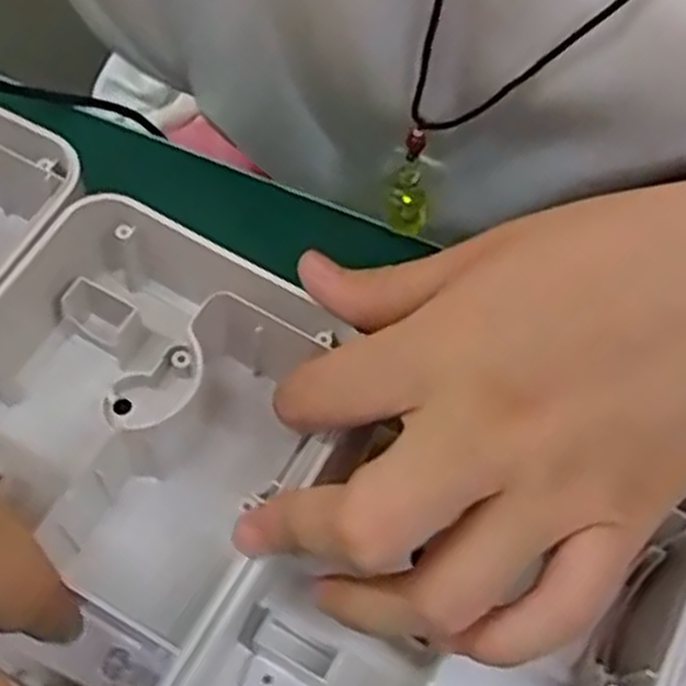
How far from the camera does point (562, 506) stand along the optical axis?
189 mm

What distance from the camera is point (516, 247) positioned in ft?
0.675

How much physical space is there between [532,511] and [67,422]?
0.465 ft

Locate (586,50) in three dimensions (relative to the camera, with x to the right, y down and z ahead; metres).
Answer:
(0.059, -0.070, 0.219)

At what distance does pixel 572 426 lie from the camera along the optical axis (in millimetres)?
189

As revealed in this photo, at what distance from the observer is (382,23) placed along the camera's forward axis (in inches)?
9.08

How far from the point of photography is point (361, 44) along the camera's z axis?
9.37 inches

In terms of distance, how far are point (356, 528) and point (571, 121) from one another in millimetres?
129

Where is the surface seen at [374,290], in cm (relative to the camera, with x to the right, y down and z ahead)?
(0.8, -1.4, 23.3)

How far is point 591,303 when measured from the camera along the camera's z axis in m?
0.191

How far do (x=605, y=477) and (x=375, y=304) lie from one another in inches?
2.96

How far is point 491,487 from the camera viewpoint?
0.187 m

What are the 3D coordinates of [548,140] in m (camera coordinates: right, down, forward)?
(0.056, -0.055, 0.246)

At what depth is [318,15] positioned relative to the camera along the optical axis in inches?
9.14

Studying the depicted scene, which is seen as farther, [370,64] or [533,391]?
[370,64]

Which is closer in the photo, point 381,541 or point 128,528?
point 381,541

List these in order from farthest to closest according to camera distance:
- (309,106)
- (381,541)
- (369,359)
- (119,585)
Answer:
1. (309,106)
2. (119,585)
3. (369,359)
4. (381,541)

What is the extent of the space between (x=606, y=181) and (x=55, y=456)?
0.175 meters

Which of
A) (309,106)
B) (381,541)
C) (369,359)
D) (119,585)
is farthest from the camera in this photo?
(309,106)

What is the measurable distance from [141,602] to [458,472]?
10.5cm

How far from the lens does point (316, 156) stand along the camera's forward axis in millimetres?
288

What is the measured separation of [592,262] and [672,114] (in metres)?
0.056

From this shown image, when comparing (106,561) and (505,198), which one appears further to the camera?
(505,198)
